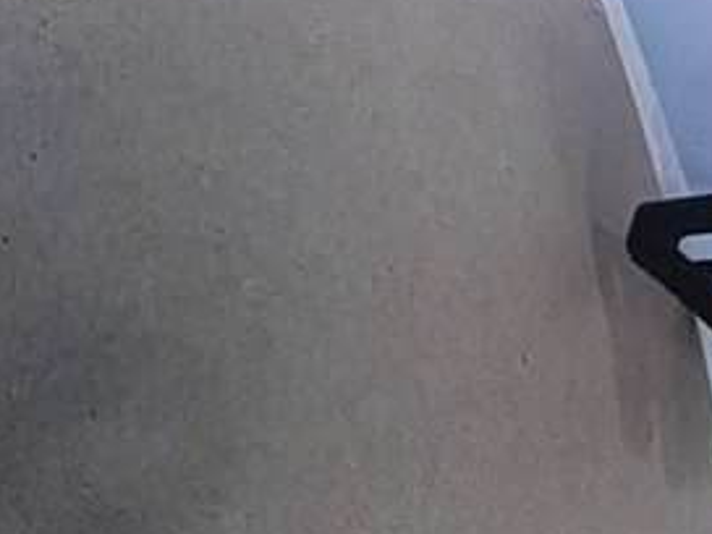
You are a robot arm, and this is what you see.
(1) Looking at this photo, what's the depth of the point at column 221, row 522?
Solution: Approximately 13.7cm.
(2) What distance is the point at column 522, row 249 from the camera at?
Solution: I'd say 23.3cm.
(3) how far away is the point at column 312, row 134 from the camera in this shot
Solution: Estimated at 17.5cm.
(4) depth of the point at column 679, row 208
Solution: It's about 24.3cm away.
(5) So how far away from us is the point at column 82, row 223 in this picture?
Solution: It's roughly 12.9cm from the lens.
